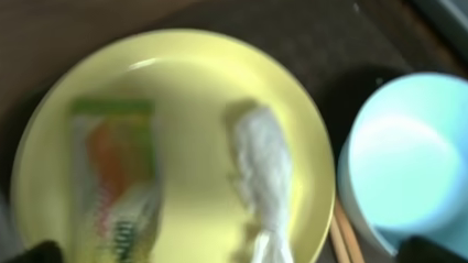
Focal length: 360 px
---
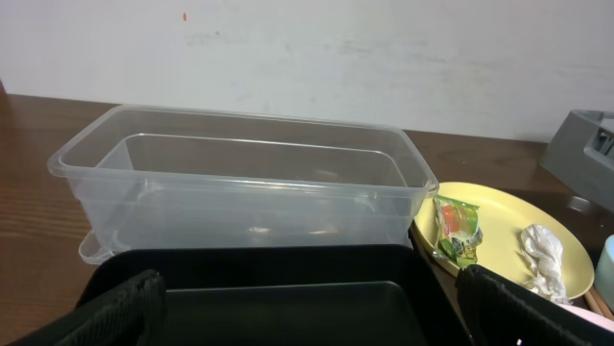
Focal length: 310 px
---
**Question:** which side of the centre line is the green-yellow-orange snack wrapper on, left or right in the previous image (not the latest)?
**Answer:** left

